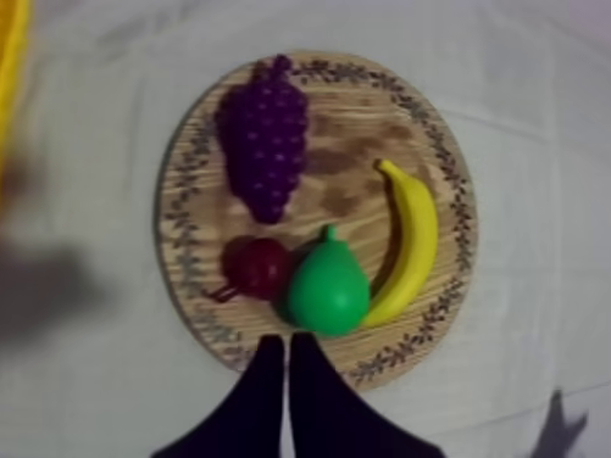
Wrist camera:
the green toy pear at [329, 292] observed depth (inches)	15
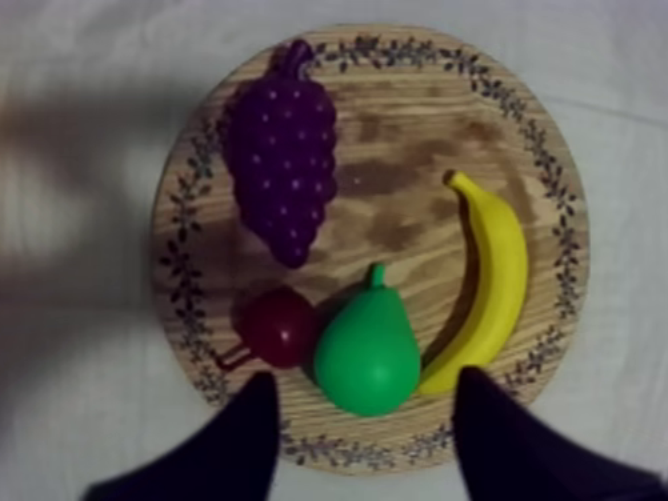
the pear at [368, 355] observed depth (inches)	12
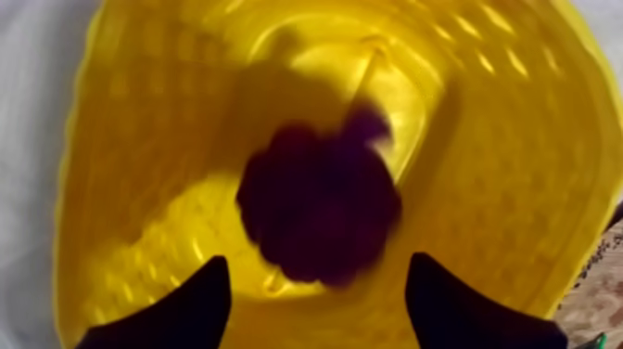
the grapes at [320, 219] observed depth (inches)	8
